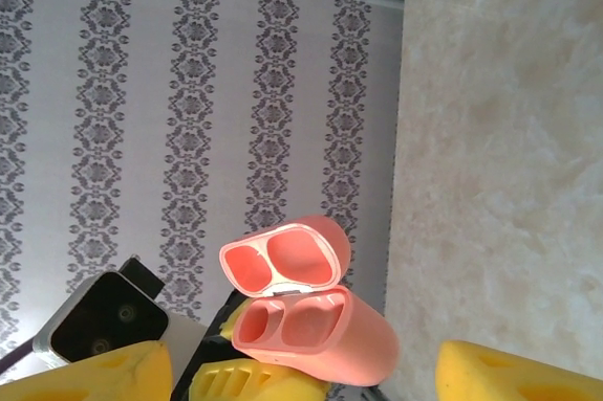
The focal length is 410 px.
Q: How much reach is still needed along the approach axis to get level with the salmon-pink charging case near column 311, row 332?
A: 2.5 cm
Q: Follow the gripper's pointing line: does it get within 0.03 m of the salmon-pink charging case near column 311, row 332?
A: yes
